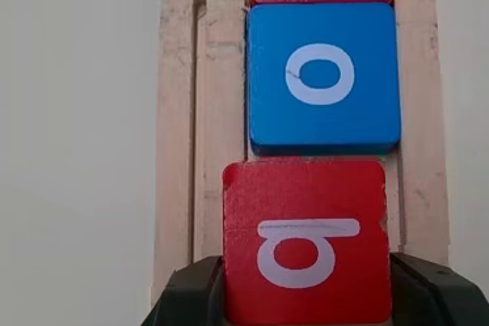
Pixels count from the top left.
1. Would you mind estimating how wide the red tile @ [307, 259] is?
0.03 metres.
2. what depth is the red tile @ [307, 259] at
0.09 metres.
